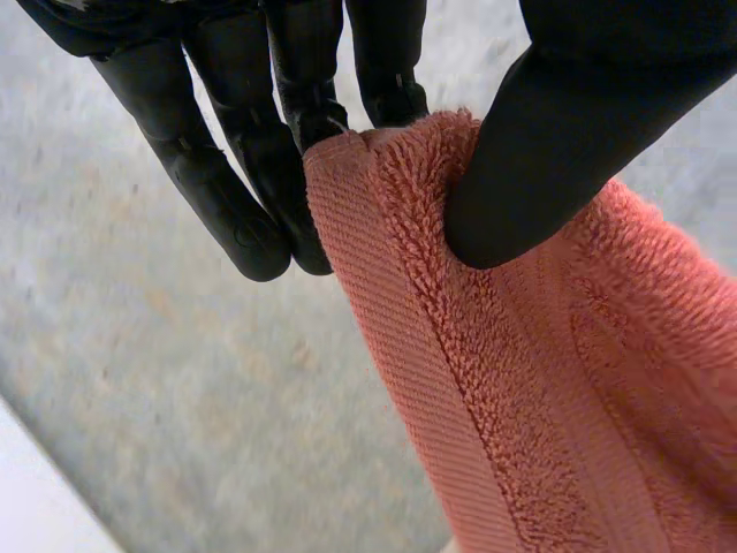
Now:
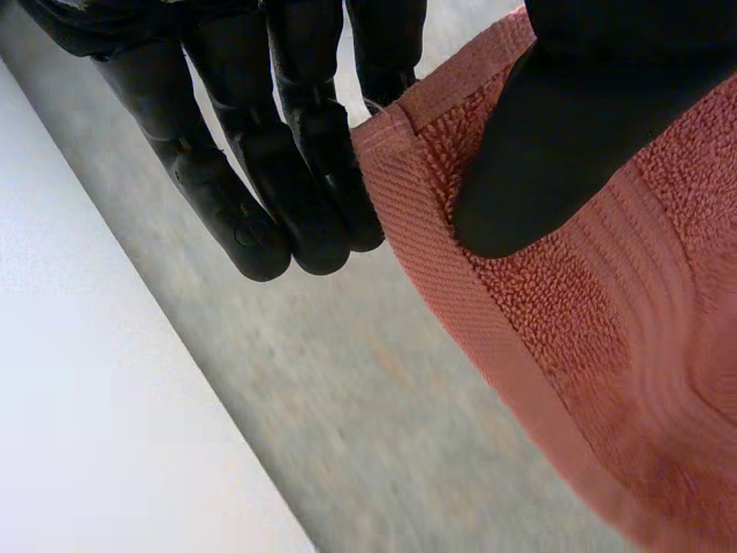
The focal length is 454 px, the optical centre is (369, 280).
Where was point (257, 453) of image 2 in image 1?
[6, 396]
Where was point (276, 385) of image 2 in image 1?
[35, 325]
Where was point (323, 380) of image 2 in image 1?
[89, 320]
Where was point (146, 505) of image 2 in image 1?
out of view
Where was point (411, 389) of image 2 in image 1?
[180, 327]
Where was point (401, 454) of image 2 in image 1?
[166, 386]
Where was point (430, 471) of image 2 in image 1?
[193, 400]
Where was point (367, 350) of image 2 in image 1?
[139, 291]
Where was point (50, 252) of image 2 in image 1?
out of view
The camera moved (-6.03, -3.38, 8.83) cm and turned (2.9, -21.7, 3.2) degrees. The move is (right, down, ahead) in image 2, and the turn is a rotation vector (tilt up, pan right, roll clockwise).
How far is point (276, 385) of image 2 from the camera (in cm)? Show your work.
In image 1: (35, 325)
Lens distortion: small
With the camera's turn undone = (35, 325) rotated by (-2.9, 21.7, -3.2) degrees = (252, 350)
Disparity in y = 350 - 385 = -35 px
Pixels from centre = 350 - 280 = 70 px
Depth = (focal length * move down - pixels from centre * move ahead) / disparity = (454 * (-3.38) - 70 * 8.83) / (-35) = (-1534.52 - 618.1) / (-35) = -2152.62 / (-35) = 61.5 cm
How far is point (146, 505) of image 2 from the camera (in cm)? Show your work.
In image 1: out of view, so can't triangulate
Estimated depth ≈ 46.6 cm
